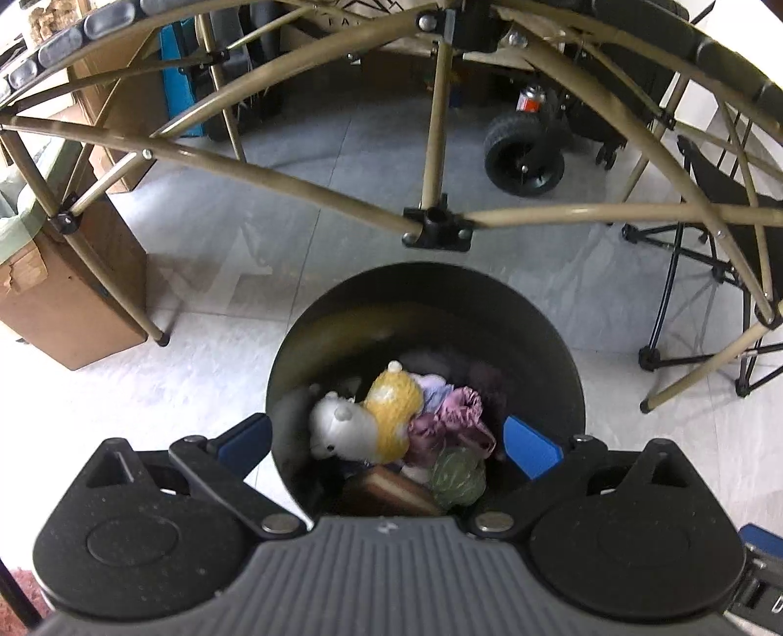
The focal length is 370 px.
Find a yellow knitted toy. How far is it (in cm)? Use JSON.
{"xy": [394, 409], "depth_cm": 37.4}
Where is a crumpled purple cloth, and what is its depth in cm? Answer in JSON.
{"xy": [453, 423], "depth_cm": 40.3}
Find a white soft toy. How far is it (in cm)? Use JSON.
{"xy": [343, 431], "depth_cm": 32.7}
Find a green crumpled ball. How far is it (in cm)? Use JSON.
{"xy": [458, 477], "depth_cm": 35.4}
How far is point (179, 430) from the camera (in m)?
0.48
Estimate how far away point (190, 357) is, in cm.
53.2
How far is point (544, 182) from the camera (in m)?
0.66
